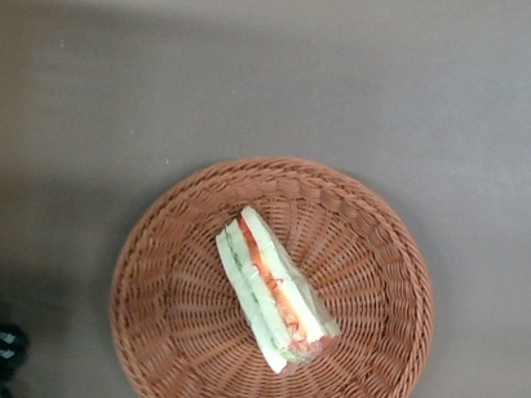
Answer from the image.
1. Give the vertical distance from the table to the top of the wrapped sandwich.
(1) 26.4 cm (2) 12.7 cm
(2)
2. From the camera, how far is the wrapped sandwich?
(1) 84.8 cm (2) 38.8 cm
(2)
